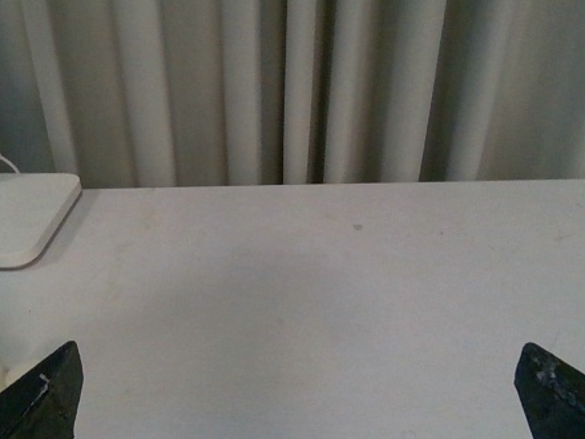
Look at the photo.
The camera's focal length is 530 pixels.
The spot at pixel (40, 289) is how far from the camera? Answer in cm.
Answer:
39.1 centimeters
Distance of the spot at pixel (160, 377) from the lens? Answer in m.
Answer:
0.320 meters
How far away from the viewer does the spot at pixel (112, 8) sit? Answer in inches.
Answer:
20.4 inches
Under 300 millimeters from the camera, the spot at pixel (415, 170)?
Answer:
nope
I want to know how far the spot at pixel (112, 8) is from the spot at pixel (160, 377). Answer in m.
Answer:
0.378 meters
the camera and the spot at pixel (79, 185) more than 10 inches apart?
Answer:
yep
